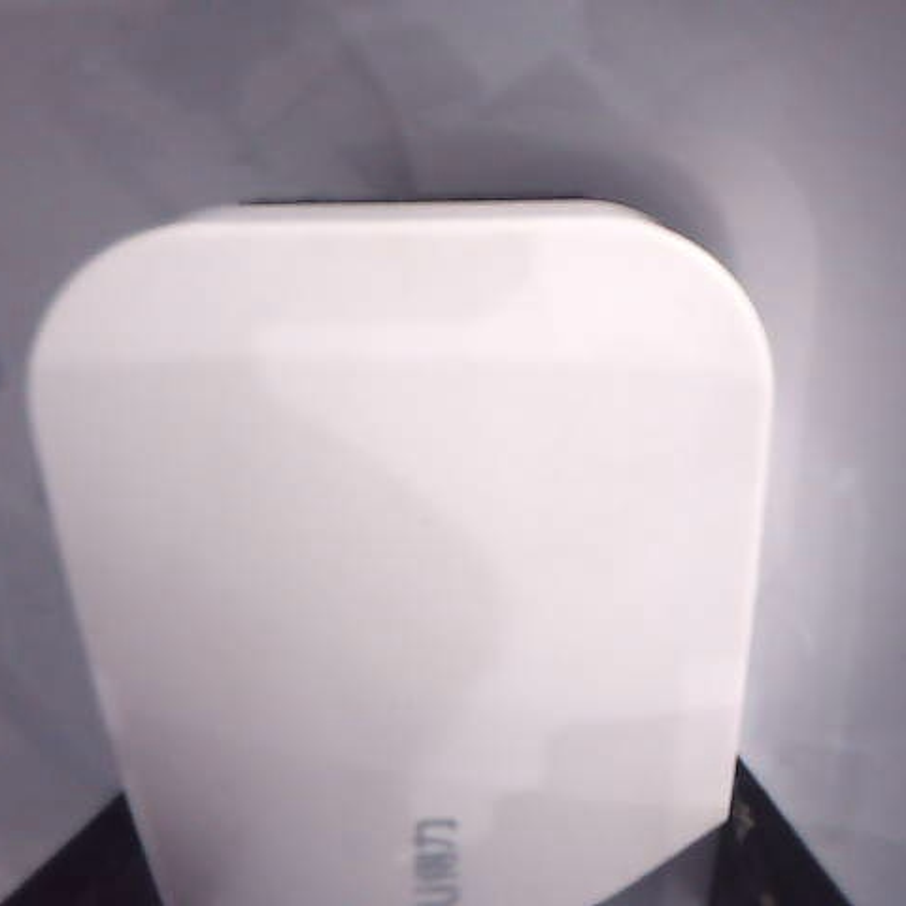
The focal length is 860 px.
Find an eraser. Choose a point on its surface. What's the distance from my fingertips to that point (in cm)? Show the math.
Where the fingertips would meet: pixel (453, 784), depth: about 9.6 cm
Eraser: pixel (412, 567), depth: about 7.7 cm
Ahead = object depth - fingertip depth = 7.7 - 9.6 = -1.9 cm
Right of the fingertips: about -0.2 cm
Down from the fingertips: about -2.7 cm
Total distance = sqrt(ahead^2 + right^2 + down^2) = sqrt((-1.9)^2 + (-0.2)^2 + (-2.7)^2) = 3.3 cm
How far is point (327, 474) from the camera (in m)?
0.074
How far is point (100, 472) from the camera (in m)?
0.073
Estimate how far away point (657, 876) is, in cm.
8.9
